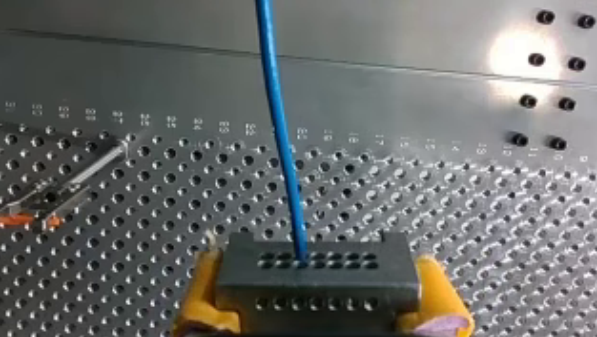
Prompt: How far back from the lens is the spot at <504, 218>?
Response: 46.1 centimeters

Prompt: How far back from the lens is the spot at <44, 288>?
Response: 47.8 centimeters

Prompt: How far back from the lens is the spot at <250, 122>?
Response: 44.0 centimeters

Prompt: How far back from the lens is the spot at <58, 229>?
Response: 46.4 centimeters

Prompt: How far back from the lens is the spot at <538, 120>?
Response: 43.7 centimeters

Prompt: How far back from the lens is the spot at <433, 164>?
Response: 44.7 centimeters

